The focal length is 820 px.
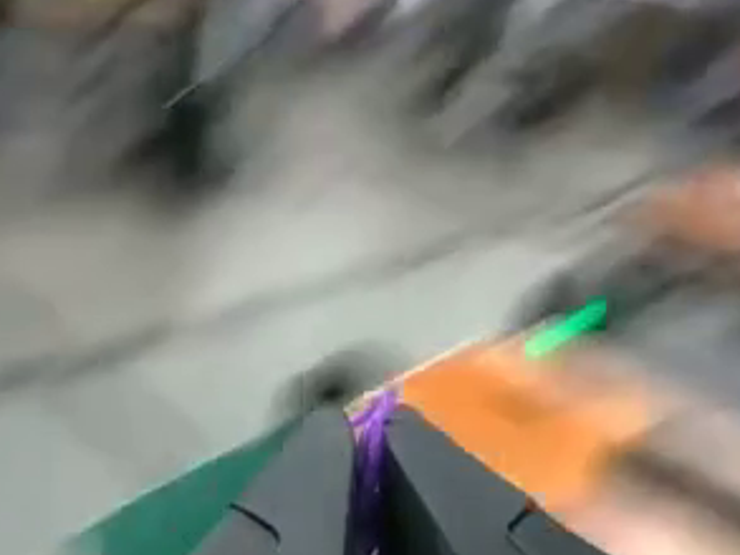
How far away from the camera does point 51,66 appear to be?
141.19 inches

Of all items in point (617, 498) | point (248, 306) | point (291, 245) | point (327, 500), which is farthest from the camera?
point (291, 245)

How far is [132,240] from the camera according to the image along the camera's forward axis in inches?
125.26

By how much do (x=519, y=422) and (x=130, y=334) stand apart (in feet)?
6.565

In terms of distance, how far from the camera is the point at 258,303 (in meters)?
2.917

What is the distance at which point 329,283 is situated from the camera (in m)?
3.247

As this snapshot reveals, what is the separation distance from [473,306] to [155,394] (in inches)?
61.78

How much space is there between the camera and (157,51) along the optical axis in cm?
365.2

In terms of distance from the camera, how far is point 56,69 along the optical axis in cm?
359.7

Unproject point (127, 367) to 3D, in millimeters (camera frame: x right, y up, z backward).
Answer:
(-707, -261, -2315)

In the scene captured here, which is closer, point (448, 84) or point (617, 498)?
point (617, 498)

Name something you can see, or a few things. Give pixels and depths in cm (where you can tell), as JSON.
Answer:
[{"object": "purple trinket", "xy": [364, 508]}, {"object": "thin purple strip", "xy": [364, 452], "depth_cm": 9.0}]

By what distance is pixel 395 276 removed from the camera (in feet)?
11.453

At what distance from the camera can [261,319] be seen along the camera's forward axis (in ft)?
9.232

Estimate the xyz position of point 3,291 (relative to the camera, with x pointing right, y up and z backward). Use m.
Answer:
(-1.184, -0.044, -2.534)

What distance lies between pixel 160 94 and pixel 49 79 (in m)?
0.578

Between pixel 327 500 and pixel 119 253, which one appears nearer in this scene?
pixel 327 500

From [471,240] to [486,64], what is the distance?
0.956 m
